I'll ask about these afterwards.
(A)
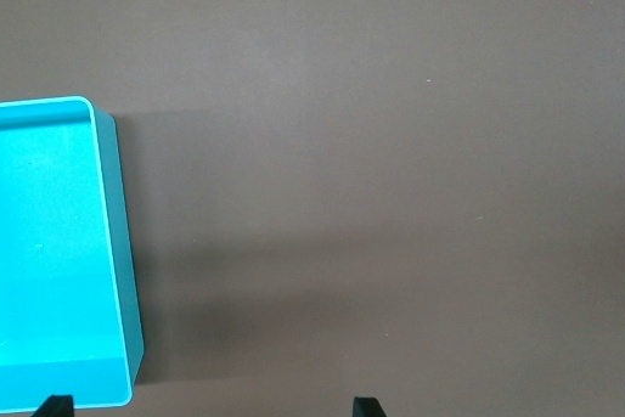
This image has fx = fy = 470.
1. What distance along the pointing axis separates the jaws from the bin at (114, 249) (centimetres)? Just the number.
32.0
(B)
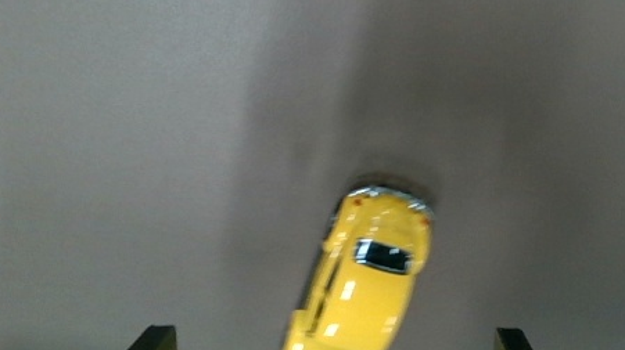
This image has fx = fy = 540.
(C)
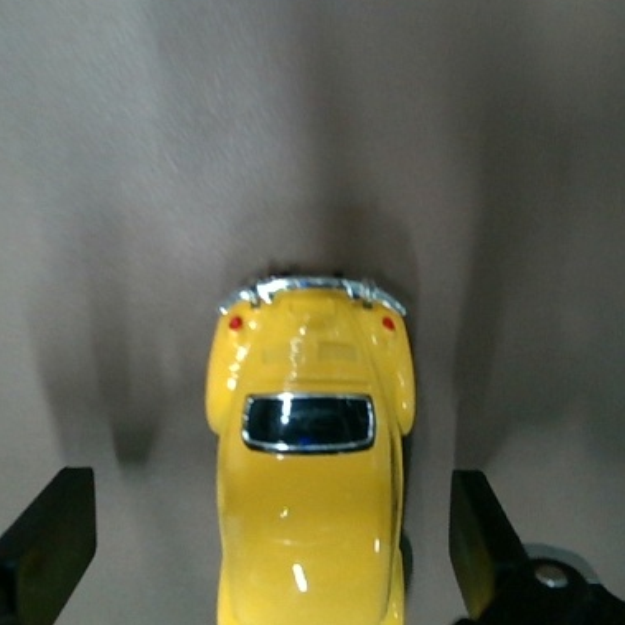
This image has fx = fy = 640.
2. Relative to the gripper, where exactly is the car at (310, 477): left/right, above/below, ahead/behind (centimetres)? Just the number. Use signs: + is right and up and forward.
(1.0, 2.4, -4.5)
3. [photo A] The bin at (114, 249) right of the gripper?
no
